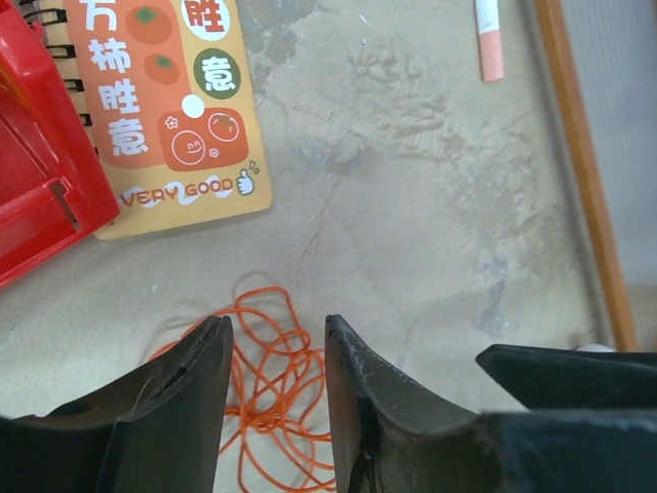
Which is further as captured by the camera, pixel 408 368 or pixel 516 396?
pixel 408 368

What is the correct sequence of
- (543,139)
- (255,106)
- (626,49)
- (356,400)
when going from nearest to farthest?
(356,400)
(255,106)
(543,139)
(626,49)

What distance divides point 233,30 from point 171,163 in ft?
0.224

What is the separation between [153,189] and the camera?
0.575ft

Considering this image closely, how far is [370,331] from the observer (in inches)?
9.99

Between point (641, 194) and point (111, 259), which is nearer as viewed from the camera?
point (111, 259)

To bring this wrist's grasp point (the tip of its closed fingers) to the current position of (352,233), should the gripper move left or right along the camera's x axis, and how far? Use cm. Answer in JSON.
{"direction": "right", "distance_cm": 3.0}

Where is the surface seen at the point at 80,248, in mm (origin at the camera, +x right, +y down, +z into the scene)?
(-100, 1, 172)

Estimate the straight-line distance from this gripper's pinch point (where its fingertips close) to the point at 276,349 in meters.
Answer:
0.079

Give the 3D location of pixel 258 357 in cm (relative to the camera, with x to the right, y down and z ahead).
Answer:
(-3.5, 5.5, 21.6)

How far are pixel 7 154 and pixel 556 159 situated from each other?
0.351 m

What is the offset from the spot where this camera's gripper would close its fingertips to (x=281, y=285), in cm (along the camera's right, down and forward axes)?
(-0.6, -0.7, 7.5)

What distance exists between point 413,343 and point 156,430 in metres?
0.223

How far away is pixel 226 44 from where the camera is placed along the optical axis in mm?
193

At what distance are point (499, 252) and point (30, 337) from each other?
0.280 metres

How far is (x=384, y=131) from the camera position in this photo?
25.5cm

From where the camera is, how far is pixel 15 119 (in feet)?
0.468

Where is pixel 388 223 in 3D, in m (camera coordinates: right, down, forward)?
(0.034, -0.013, 0.259)

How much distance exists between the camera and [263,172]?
0.671 ft

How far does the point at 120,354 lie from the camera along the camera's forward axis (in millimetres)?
181

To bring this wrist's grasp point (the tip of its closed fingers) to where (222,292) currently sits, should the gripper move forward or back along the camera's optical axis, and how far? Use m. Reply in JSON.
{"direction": "forward", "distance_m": 0.058}

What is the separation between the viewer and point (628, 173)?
39.2 centimetres

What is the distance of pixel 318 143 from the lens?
0.759ft

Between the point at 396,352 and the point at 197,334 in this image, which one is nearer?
the point at 197,334

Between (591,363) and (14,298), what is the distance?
0.225 meters

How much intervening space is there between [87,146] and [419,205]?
193 mm

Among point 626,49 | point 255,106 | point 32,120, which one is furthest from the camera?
point 626,49
